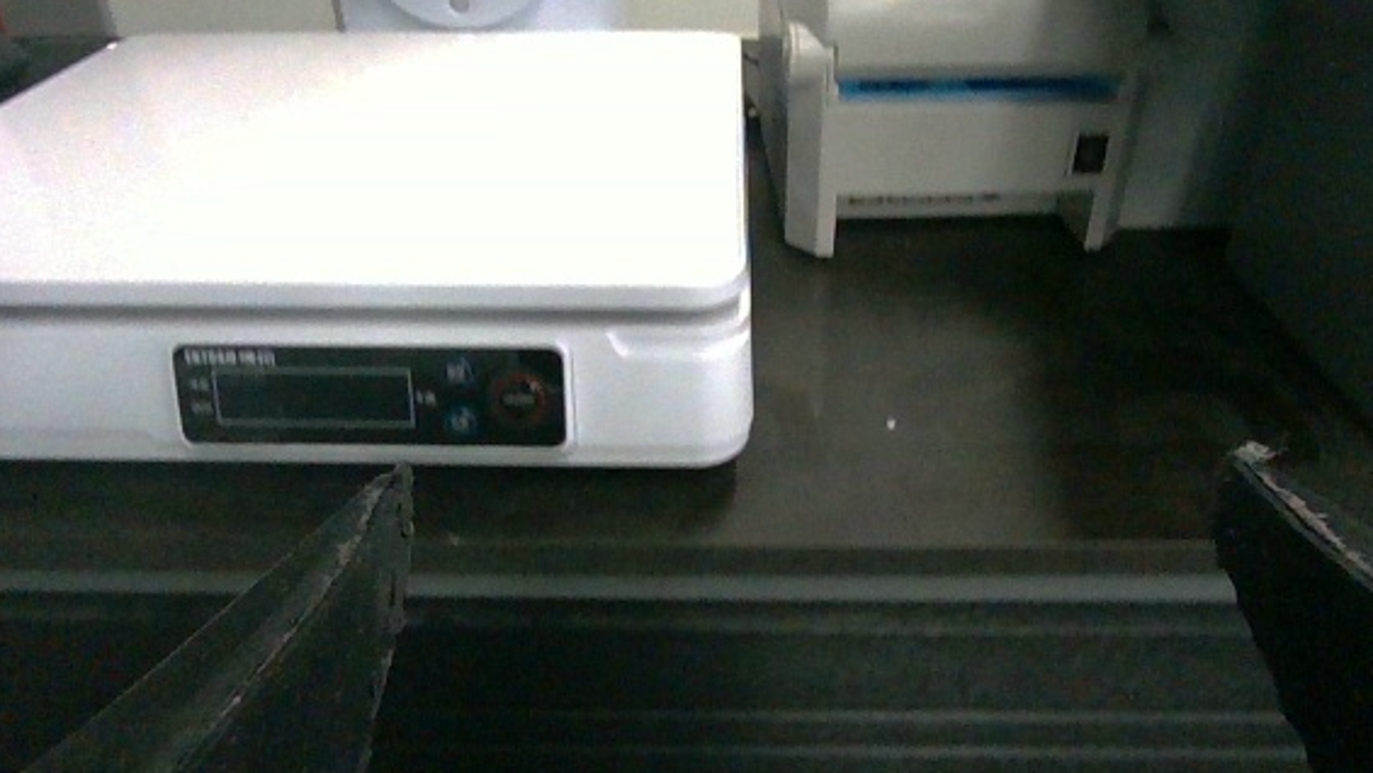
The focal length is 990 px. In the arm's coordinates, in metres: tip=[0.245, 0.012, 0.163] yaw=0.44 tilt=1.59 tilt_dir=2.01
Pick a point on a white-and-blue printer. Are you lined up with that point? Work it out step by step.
White-and-blue printer: at (963, 52)
Spot straight below the gripper: below the picture
Offset right in the picture ≈ 0.102 m
Offset up in the picture ≈ 0.373 m
Picture right, in the arm's axes = (cos(yaw), sin(yaw)) = (cos(0.44), sin(0.44)) = (0.905, 0.426)
Picture up, in the arm's axes = (-sin(yaw), cos(yaw)) = (-0.426, 0.905)
Move = offset right × picture right + offset up × picture up = 0.102 × (0.905, 0.426) + 0.373 × (-0.426, 0.905) = (-0.067, 0.381) m
Goal = tip + move = (0.245, 0.012) + (-0.067, 0.381) = (0.178, 0.393) m
Distance to move = √((-0.067)² + 0.381²) = 0.387 m
Lined up (within 0.02 m)? 0.387 ≥ 0.02, so no
